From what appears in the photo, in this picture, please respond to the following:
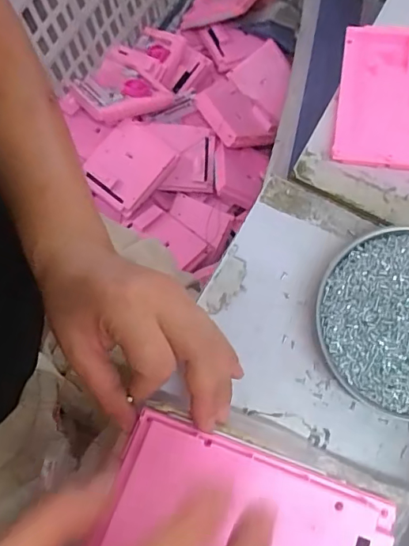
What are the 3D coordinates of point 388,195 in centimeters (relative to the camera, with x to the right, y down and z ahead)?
(14.4, -6.0, 36.9)

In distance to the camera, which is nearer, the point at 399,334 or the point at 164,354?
the point at 164,354

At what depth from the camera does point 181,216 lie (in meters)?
1.000

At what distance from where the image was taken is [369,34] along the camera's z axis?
40.6 centimetres

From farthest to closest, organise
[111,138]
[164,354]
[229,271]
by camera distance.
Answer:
[111,138], [229,271], [164,354]

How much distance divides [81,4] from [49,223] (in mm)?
808

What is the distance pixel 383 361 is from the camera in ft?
1.055

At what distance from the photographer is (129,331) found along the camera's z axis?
0.271 metres

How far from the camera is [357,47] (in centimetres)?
40.6

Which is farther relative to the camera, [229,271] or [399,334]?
[229,271]

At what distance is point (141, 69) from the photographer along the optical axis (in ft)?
3.471

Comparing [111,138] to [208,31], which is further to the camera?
[208,31]

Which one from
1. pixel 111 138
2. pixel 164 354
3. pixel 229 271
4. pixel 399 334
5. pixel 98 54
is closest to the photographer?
pixel 164 354

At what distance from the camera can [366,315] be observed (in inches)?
12.93

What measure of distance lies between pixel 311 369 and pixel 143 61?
36.19 inches

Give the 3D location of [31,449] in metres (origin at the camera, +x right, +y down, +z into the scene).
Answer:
(-0.136, 0.141, 0.397)

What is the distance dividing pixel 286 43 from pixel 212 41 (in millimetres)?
169

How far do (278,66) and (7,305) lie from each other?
2.985ft

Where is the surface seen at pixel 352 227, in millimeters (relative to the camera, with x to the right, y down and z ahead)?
(116, -35, 373)

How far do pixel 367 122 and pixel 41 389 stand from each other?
13.32 inches

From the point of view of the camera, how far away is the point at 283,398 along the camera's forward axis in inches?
13.35

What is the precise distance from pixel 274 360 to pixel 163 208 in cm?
69.3

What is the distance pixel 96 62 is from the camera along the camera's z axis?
106.9 centimetres
